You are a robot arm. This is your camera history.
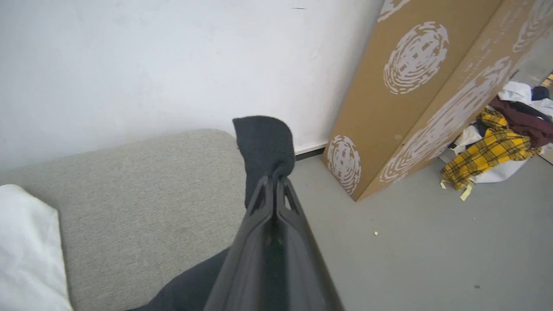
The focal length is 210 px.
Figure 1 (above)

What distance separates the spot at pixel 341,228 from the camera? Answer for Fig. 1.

Maybe 753 mm.

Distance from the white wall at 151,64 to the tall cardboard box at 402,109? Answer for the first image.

That's roughly 621 mm.

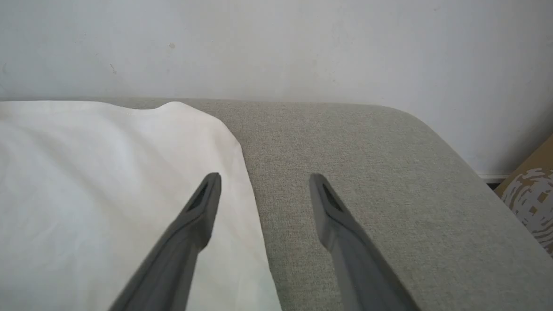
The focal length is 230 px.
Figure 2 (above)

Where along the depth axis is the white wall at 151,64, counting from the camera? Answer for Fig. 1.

449 mm.

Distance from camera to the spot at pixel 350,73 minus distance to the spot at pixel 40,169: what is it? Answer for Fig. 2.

I'd say 283 mm.

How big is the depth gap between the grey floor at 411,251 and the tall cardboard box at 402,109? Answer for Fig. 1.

By about 155 mm.

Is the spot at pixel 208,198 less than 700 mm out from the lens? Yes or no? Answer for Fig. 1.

Yes

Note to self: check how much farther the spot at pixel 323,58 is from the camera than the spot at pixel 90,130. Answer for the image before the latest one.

Roughly 157 mm.

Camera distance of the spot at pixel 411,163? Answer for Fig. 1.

The depth is 803 mm.

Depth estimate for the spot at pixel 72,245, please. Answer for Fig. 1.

Its depth is about 281 mm.

